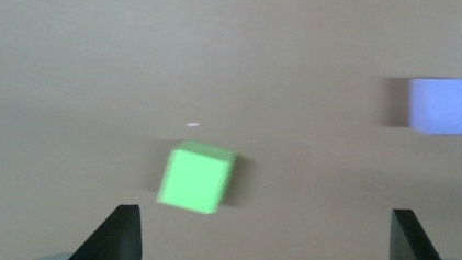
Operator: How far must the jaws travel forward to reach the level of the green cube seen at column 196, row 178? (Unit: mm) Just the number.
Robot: 290
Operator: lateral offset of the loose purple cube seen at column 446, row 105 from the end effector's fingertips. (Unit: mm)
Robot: 176 right
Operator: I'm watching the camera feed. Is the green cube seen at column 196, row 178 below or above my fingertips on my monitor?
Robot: above
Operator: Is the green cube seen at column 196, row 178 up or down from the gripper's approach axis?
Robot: down
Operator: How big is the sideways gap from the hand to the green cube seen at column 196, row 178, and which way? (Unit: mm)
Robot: 94 left
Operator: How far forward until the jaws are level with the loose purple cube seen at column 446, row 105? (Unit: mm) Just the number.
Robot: 297
